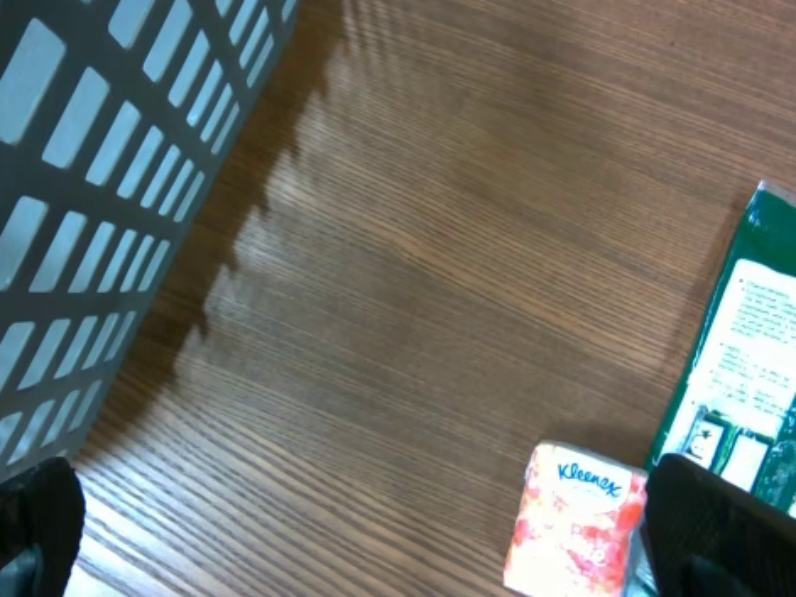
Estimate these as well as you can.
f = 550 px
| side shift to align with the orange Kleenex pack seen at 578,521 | right 101 mm |
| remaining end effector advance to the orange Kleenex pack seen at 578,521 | 117 mm |
